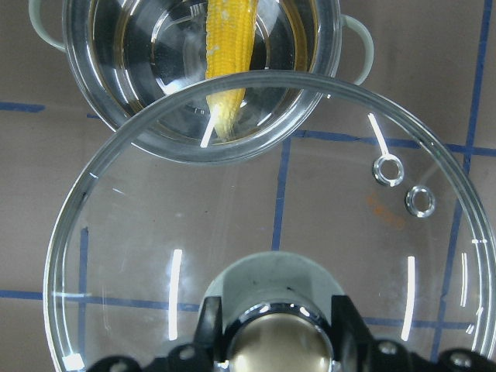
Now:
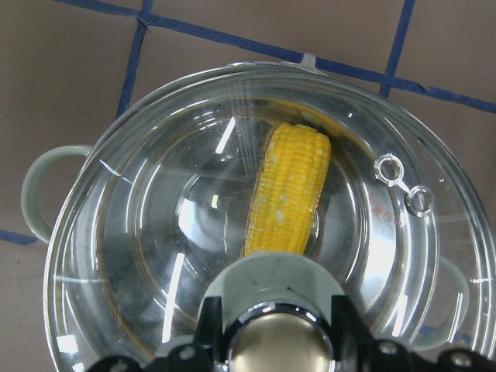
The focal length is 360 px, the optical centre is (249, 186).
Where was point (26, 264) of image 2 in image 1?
[40, 129]
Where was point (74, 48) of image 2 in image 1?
out of view
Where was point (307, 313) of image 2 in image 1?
moved
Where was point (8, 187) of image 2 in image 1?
[16, 66]
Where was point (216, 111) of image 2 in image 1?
out of view
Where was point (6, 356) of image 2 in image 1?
[34, 210]
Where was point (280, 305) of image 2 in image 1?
moved
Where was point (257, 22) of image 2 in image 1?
out of view
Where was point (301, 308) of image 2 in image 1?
moved
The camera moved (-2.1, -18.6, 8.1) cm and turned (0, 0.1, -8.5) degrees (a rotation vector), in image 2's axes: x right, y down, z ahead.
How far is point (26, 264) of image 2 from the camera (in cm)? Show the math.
Match in image 1: (40, 129)
Lens distortion: small
Without the rotation = (40, 129) rotated by (0, -0.1, 8.5) degrees = (50, 99)
Parallax in y = 99 - 264 = -165 px
Pixels from centre = 99 - 186 = -87 px
Depth = (focal length · move down - pixels from centre · move ahead) / parallax = (360 · (-18.6) - (-87) · 8.1) / (-165) = (-6696 - (-704.7)) / (-165) = -5991.3 / (-165) = 36.3 cm
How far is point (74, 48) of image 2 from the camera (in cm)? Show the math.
Match in image 1: out of view, so can't triangulate
Estimated depth ≈ 33.9 cm
